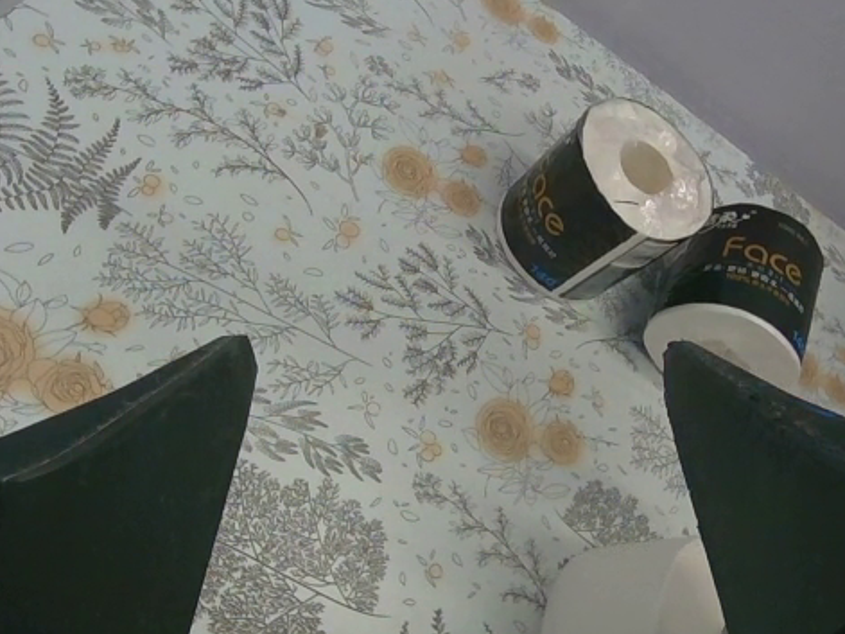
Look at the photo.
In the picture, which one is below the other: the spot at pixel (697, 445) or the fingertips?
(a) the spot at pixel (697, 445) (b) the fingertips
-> a
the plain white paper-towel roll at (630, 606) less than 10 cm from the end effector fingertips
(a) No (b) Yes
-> a
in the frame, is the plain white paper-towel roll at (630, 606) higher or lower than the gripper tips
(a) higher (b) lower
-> b
